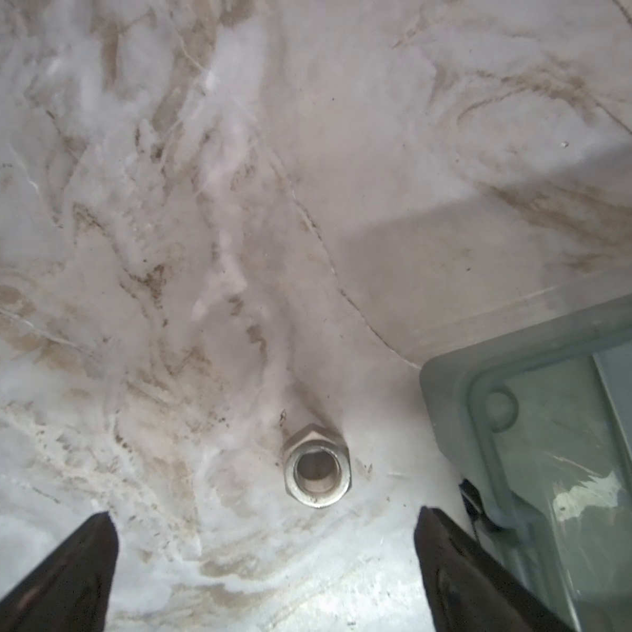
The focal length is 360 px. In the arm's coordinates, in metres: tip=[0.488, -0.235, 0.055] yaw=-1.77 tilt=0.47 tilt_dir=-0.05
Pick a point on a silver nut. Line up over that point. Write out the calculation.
Silver nut: pixel (316, 473)
Spot straight below the gripper: (273, 473)
Error right in the image ≈ 0.016 m
Error up in the image ≈ 0.001 m
Image right, in the arm's axes = (cos(yaw), sin(yaw)) = (cos(-1.77), sin(-1.77)) = (-0.198, -0.980)
Image up, in the arm's axes = (-sin(yaw), cos(yaw)) = (0.980, -0.198)
Move = error right * image right + error up * image up = 0.016 * (-0.198, -0.980) + 0.001 * (0.980, -0.198) = (-0.002, -0.016) m
Goal = tip + move = (0.488, -0.235) + (-0.002, -0.016) = (0.486, -0.251) m
Distance to move = sqrt((-0.002)^2 + (-0.016)^2) = 0.016 m
Already lined up (within 0.02 m)? 0.016 < 0.02, so yes
